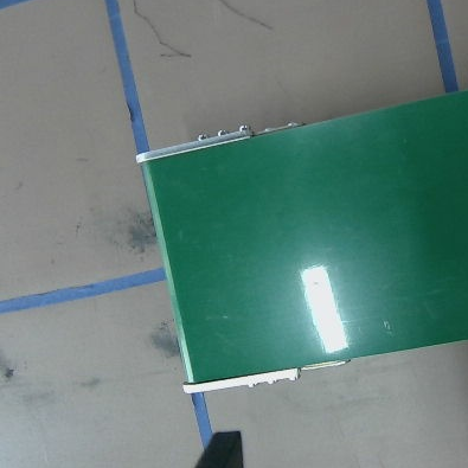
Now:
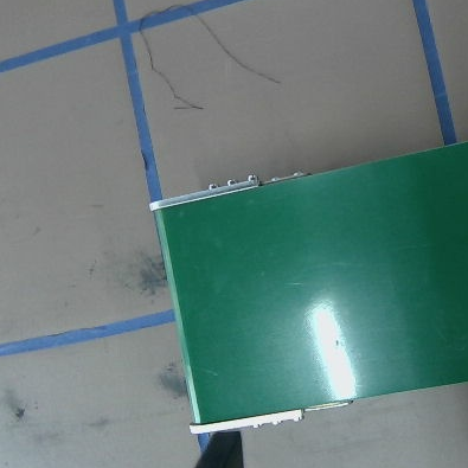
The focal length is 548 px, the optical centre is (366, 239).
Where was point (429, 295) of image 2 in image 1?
[429, 251]
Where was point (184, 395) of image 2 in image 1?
[177, 354]
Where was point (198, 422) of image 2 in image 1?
[191, 381]
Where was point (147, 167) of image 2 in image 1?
[133, 119]
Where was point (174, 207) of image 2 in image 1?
[162, 160]
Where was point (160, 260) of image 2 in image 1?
[149, 216]
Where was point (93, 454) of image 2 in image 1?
[85, 414]
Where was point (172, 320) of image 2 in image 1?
[163, 278]
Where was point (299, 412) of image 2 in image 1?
[295, 371]
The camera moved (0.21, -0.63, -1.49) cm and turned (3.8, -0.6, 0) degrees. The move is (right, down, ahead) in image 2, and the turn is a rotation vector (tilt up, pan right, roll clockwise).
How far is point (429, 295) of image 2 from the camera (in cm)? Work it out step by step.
In image 1: (429, 251)
Lens distortion: small
Corrected for the turn = (429, 251) rotated by (-3.8, 0.6, 0) degrees = (435, 288)
Disparity in y = 288 − 295 = -7 px, too small to triangulate
Estimated depth ≈ 36.0 cm
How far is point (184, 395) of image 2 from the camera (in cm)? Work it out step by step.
In image 1: (177, 354)
Lens distortion: small
Corrected for the turn = (177, 354) rotated by (-3.8, 0.6, 0) degrees = (180, 392)
Disparity in x = 180 − 184 = -4 px, too small to triangulate
Estimated depth ≈ 44.9 cm
